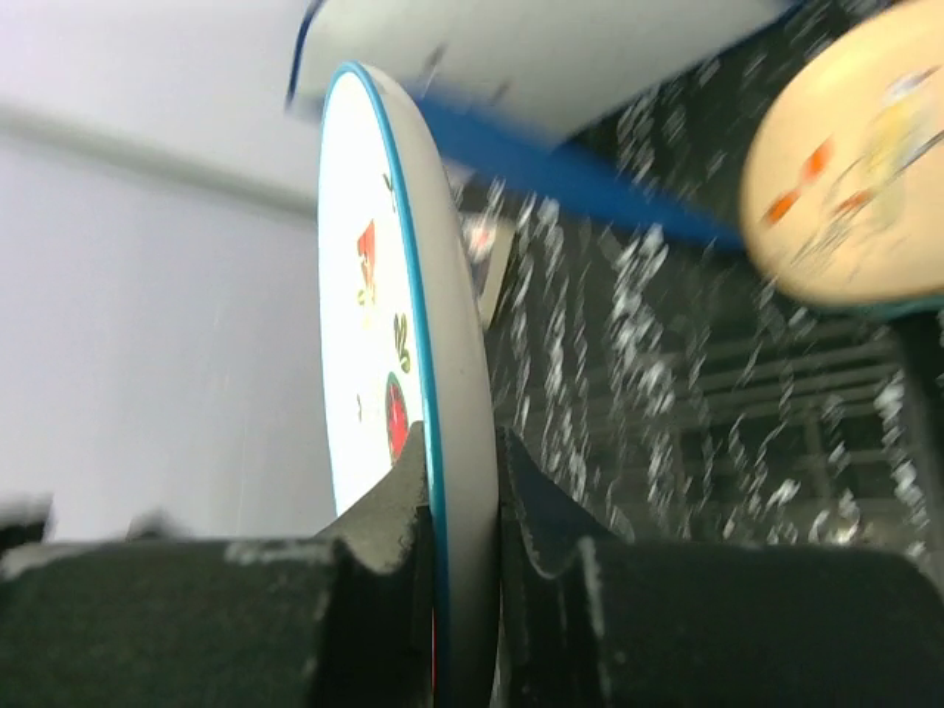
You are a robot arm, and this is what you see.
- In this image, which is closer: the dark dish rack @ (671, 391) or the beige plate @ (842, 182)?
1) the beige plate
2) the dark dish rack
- 1
